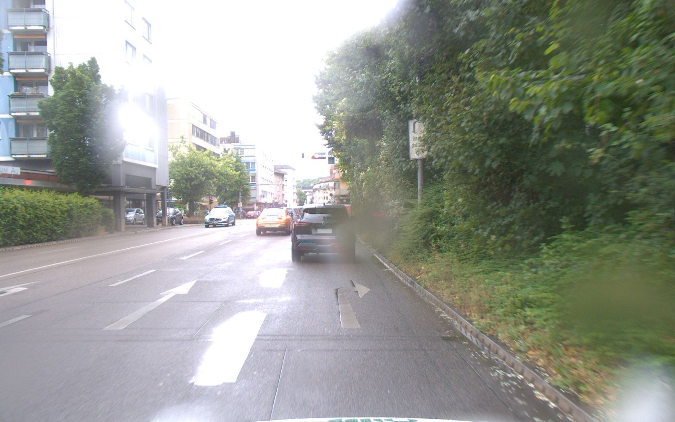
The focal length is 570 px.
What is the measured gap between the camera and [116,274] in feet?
43.9

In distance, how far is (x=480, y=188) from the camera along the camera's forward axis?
9111 millimetres

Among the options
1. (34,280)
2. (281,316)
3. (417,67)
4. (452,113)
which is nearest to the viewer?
(452,113)

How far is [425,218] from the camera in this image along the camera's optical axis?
40.4 feet

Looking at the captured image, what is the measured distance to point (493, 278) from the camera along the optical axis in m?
8.13

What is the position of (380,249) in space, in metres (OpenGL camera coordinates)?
(1.18, -1.28, -18.07)

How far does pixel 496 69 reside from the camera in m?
6.69

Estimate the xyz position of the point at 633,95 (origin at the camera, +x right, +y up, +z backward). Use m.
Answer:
(1.91, 0.70, -3.74)

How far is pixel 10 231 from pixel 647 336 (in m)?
26.1

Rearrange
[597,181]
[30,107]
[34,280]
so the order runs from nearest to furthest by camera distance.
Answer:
[597,181] < [34,280] < [30,107]

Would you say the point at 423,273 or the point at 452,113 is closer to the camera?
the point at 452,113

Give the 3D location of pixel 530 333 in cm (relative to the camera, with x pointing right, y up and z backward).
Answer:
(200, -128, -605)

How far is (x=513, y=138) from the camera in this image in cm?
731

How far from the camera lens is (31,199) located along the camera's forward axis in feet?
86.0

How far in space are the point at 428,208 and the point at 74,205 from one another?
2401cm

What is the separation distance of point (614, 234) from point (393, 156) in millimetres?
8453

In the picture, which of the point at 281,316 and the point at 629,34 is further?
the point at 281,316

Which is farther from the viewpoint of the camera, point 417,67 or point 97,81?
point 97,81

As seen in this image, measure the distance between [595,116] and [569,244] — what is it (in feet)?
9.06

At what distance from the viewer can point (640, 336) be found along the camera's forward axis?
410 centimetres

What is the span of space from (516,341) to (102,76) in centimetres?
3916

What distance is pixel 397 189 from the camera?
50.1 feet

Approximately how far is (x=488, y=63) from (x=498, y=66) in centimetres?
13
